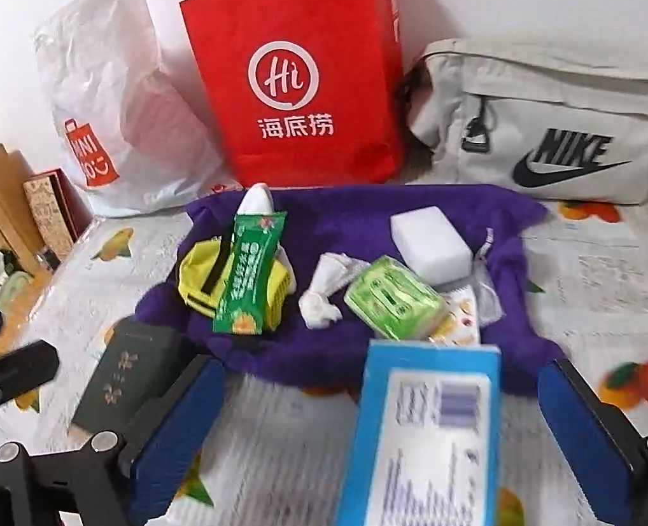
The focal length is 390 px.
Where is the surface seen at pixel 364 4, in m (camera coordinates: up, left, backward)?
(0.257, -0.031, -0.327)

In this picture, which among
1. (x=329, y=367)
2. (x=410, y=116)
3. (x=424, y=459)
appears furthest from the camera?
(x=410, y=116)

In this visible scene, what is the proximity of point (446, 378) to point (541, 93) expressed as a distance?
311 millimetres

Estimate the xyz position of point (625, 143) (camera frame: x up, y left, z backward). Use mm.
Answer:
(133, -329, -324)

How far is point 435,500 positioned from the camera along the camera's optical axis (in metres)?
0.18

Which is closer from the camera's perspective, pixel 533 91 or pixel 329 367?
pixel 329 367

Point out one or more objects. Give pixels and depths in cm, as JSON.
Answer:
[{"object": "blue box", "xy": [426, 454], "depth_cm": 20.1}, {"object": "purple towel", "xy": [349, 219], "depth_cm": 43.9}]

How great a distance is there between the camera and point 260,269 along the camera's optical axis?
1.147 feet

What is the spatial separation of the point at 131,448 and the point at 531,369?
0.27 metres

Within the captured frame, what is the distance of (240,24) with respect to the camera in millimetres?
370

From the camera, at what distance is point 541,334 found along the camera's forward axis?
29.7 centimetres

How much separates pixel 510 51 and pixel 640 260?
268mm

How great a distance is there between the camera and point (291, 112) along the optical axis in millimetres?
437

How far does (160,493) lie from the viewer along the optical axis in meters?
0.07

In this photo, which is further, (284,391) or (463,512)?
(284,391)

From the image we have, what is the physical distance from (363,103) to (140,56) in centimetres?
28.1

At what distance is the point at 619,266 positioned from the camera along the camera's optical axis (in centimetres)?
32.2

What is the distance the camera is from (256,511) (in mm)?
247
